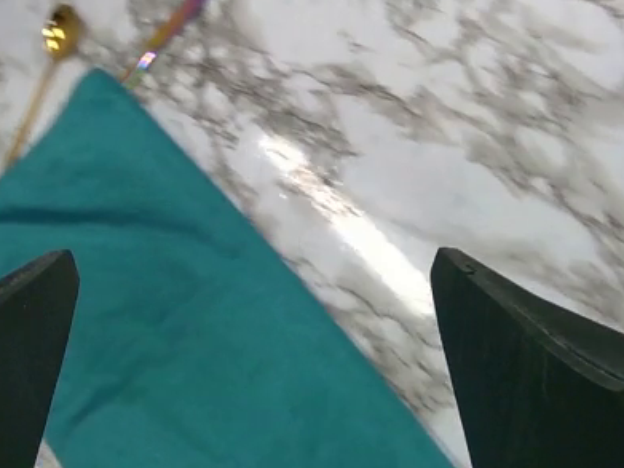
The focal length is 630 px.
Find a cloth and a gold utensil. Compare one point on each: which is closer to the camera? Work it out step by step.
Cloth: at (221, 430), depth ~ 45.5 cm
Gold utensil: at (61, 34), depth ~ 60.6 cm
Comparison: 45.5 < 60.6
Answer: cloth
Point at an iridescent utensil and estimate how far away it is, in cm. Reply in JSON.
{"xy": [189, 10], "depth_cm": 58.8}
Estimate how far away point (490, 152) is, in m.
0.459
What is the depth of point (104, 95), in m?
0.581
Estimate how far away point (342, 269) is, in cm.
46.5
